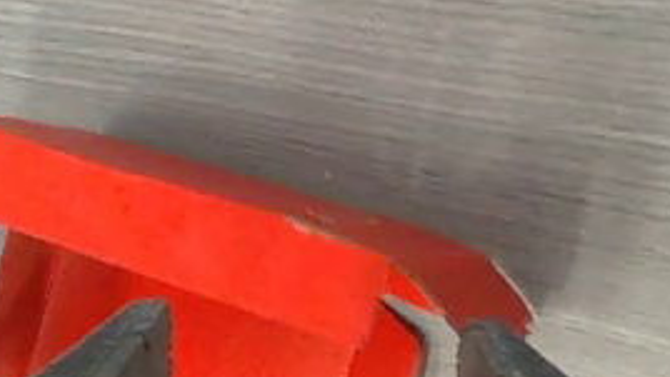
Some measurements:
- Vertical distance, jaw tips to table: 14 cm.
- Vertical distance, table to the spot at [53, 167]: 8 cm.
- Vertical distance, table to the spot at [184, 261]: 8 cm.
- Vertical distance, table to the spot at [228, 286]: 9 cm.
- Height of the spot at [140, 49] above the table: 0 cm.
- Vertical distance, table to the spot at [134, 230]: 8 cm.
